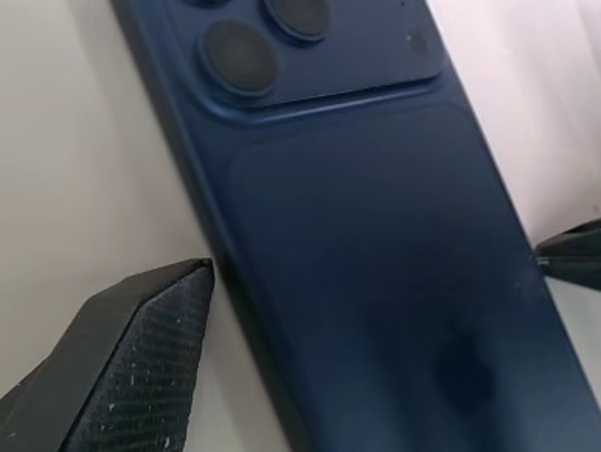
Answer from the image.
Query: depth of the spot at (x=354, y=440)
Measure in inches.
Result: 4 in.
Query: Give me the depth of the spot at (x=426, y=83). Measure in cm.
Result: 14 cm.
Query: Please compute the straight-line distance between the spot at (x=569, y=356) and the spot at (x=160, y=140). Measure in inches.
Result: 4 in.
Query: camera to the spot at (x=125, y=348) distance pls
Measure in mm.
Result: 71 mm.
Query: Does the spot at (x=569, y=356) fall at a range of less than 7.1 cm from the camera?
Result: No.
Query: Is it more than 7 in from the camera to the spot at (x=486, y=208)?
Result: No.
